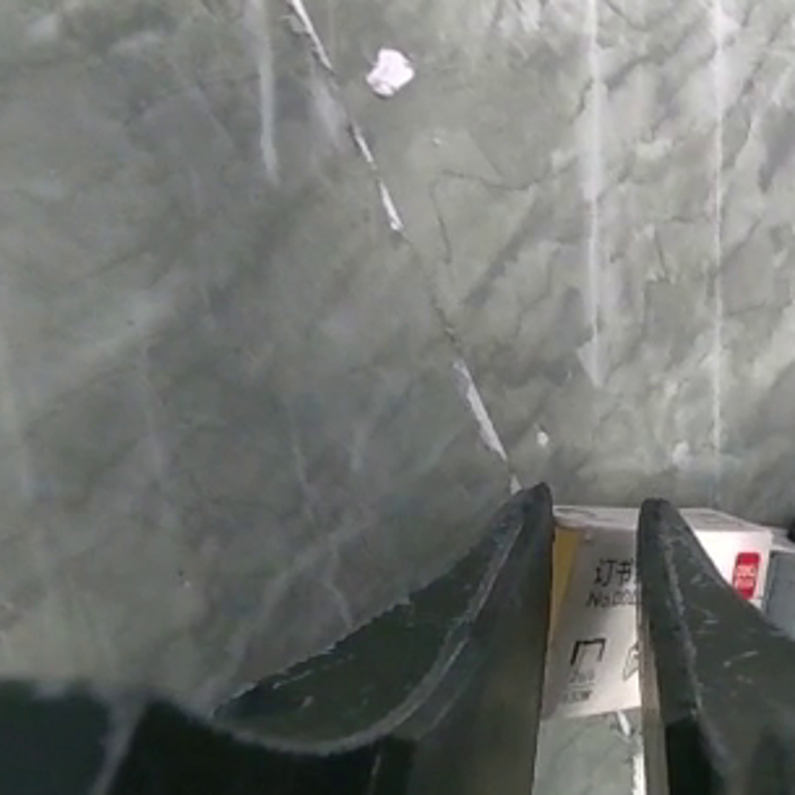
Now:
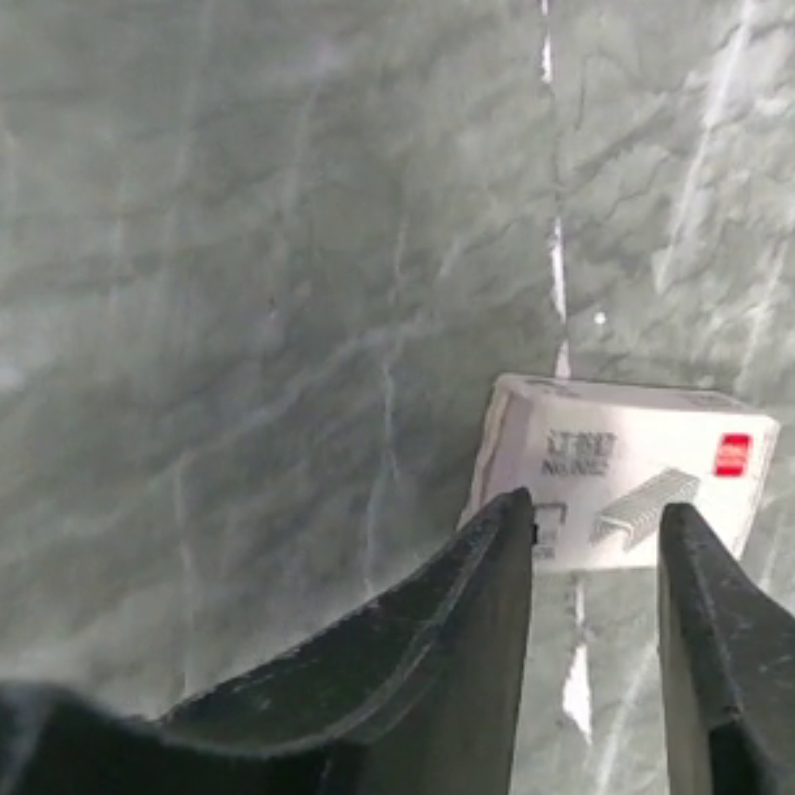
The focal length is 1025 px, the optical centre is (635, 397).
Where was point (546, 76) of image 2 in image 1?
[395, 225]
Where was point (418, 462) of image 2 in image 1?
hidden
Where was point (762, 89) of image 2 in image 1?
[639, 136]
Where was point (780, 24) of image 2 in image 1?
[636, 61]
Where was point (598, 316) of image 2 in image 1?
[540, 437]
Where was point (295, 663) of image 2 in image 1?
on the gripper
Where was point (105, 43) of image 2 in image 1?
out of view
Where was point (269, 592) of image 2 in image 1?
out of view
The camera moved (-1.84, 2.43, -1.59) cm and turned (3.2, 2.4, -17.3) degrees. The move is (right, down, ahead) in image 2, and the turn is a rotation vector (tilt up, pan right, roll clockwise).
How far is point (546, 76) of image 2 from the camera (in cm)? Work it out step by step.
Same point in image 1: (395, 225)
Lens distortion: small
Corrected for the turn = (395, 225) rotated by (-3.2, -2.4, 17.3) degrees = (406, 211)
Shift in x = 406 - 546 = -140 px
Pixels from centre = 406 - 635 = -229 px
Depth = (focal length × move right - pixels from centre × move ahead) / shift = (1025 × (-1.84) - (-229) × (-1.59)) / (-140) = (-1886 - 364.11) / (-140) = -2250.11 / (-140) = 16.1 cm
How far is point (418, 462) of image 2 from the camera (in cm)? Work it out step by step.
Same point in image 1: hidden, so can't triangulate
Depth by eye ≈ 16.8 cm
